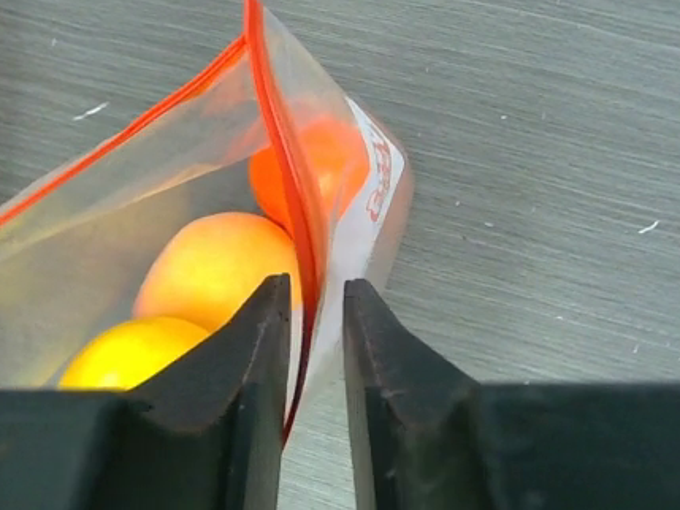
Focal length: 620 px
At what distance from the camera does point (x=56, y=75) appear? around 0.391 metres
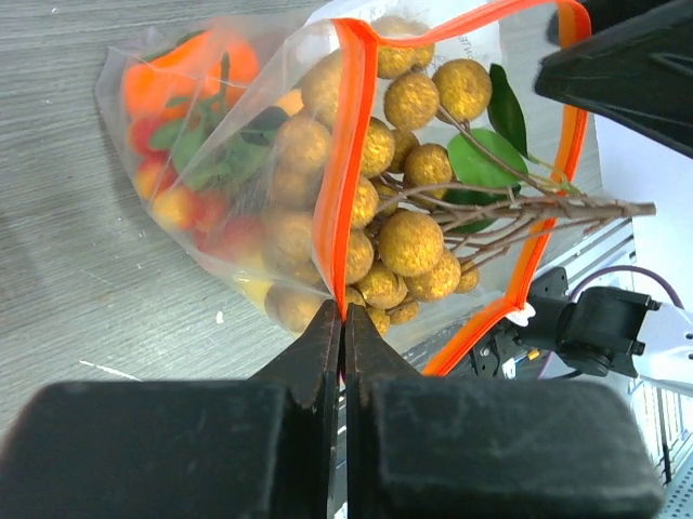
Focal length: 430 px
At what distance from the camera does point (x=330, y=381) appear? around 0.082 metres
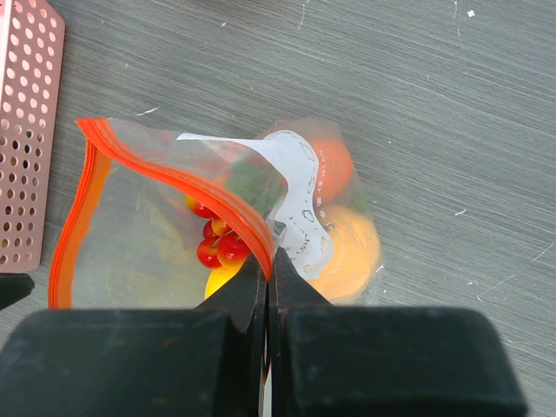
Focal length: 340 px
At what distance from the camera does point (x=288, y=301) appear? around 0.086 metres
